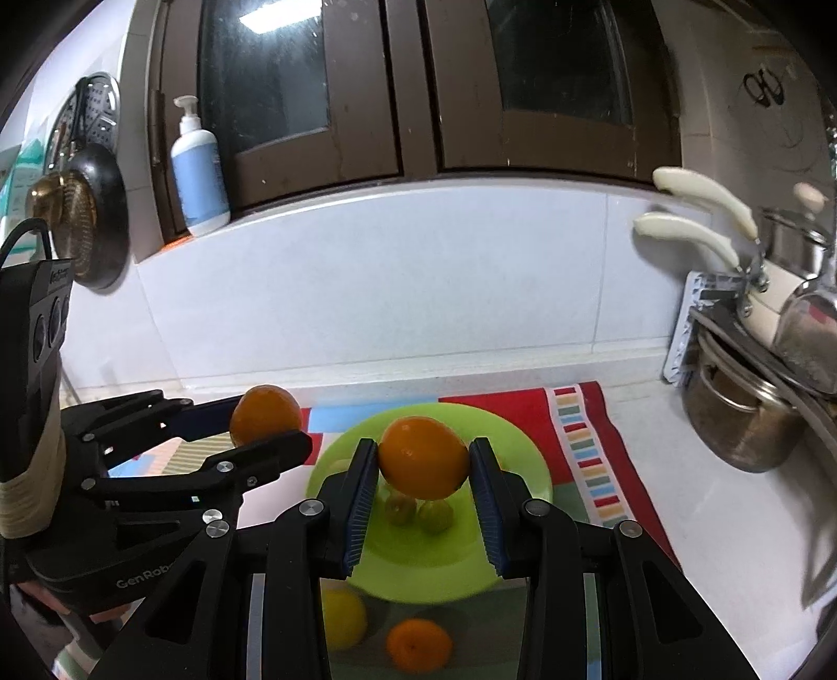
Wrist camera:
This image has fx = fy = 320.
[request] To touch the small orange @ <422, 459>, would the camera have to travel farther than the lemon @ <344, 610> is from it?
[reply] no
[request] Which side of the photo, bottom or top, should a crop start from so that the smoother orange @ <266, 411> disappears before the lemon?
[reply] top
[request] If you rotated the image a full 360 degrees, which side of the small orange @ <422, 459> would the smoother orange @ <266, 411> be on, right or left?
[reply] left
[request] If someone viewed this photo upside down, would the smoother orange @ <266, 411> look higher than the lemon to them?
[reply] no
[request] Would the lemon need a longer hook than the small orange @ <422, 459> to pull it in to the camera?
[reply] yes
